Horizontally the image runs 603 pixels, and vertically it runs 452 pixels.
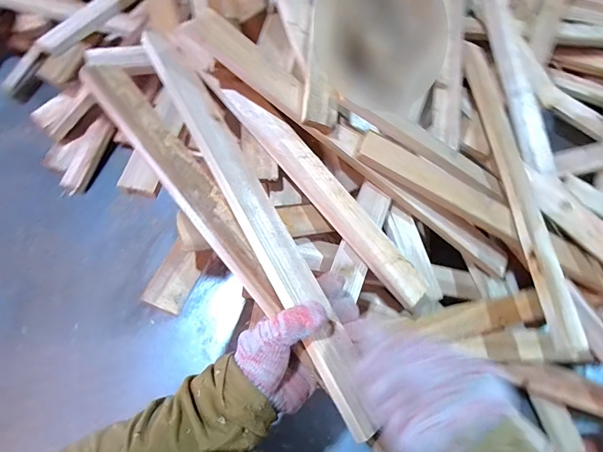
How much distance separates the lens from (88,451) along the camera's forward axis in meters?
0.319

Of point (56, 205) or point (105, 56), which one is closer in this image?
point (105, 56)

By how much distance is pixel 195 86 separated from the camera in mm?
435

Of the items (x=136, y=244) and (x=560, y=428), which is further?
(x=136, y=244)

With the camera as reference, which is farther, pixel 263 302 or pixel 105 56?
pixel 105 56

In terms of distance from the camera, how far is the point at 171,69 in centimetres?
43.1

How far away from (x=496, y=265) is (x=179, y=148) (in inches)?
17.54

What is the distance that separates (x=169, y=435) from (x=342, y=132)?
0.353 meters

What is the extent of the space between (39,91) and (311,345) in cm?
77.9

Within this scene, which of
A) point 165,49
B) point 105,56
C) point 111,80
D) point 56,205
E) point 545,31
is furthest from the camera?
point 56,205

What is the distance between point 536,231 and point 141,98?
50.0cm

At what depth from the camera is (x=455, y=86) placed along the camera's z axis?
1.832 ft

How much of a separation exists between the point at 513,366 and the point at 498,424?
11.10 inches

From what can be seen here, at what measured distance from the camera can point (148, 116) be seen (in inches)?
15.79

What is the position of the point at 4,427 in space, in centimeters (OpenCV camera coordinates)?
(-40.7, 27.9, 54.5)

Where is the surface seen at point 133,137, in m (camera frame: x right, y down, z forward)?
(-0.161, -0.087, 0.372)

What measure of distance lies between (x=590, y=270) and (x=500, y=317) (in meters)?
0.163

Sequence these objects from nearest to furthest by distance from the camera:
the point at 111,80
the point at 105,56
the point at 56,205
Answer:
the point at 111,80, the point at 105,56, the point at 56,205

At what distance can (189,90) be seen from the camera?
42.5 centimetres

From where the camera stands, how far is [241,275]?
1.145 ft

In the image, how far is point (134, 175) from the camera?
42.2 centimetres

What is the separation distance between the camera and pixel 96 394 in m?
0.561

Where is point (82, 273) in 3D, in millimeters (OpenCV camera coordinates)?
(-359, 79, 639)
